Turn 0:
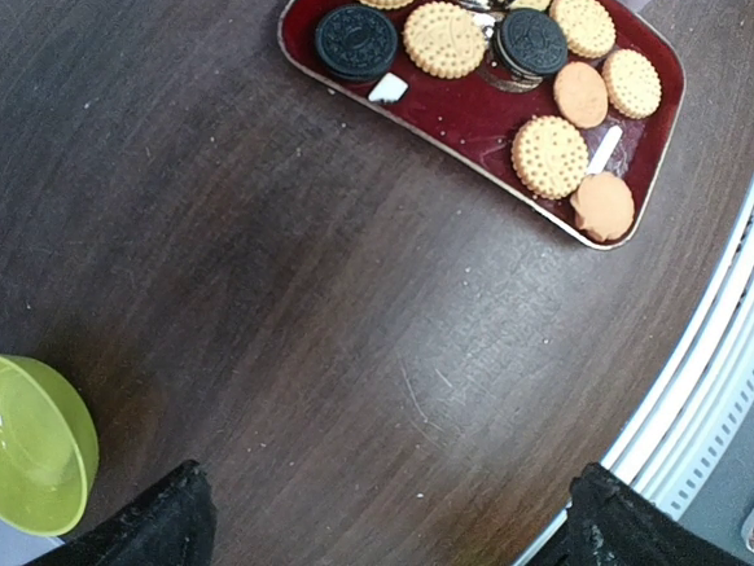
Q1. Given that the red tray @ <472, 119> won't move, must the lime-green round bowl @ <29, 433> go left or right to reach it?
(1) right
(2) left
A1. (1) right

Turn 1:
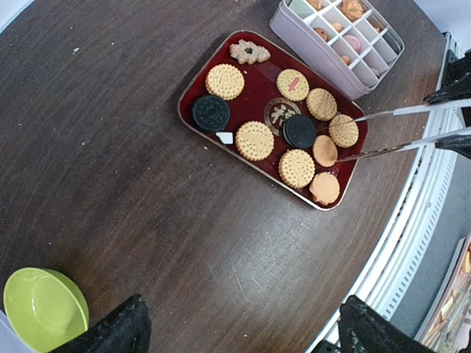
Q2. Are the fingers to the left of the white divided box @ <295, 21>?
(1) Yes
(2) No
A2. (1) Yes

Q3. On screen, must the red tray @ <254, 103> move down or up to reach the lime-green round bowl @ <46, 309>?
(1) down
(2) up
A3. (1) down

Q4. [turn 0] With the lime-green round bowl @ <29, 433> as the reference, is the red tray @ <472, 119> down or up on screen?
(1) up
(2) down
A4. (1) up

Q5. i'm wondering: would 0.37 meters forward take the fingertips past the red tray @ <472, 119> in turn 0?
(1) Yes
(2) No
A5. (1) Yes

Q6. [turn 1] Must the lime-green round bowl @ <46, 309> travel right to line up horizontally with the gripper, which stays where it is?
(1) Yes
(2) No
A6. (1) Yes

